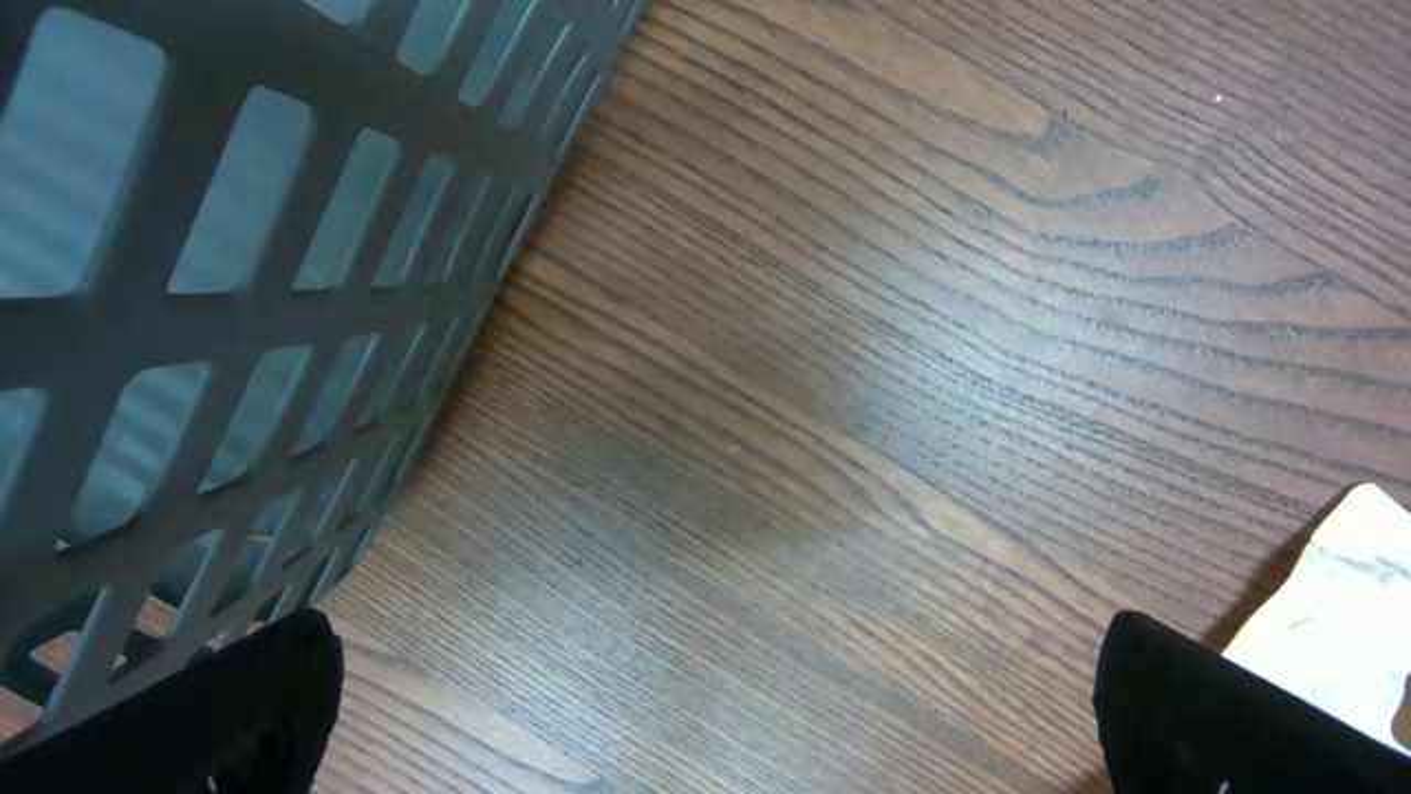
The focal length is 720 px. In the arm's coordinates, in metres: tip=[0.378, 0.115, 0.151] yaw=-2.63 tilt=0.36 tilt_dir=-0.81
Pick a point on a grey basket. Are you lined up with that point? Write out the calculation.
Grey basket: at (212, 365)
Going straight down, the gripper lands at: (747, 446)
Offset right in the picture ~ -0.069 m
Offset up in the picture ~ 0.036 m
Picture right, in the arm's axes = (cos(yaw), sin(yaw)) = (cos(-2.63), sin(-2.63)) = (-0.872, -0.490)
Picture up, in the arm's axes = (-sin(yaw), cos(yaw)) = (0.490, -0.872)
Move = offset right * picture right + offset up * picture up = -0.069 * (-0.872, -0.490) + 0.036 * (0.490, -0.872) = (0.078, 0.002) m
Target = tip + move = (0.378, 0.115) + (0.078, 0.002) = (0.456, 0.117) m
Distance to move = sqrt(0.078**2 + 0.002**2) = 0.078 m
Lined up (within 0.02 m)? 0.078 >= 0.02, so no
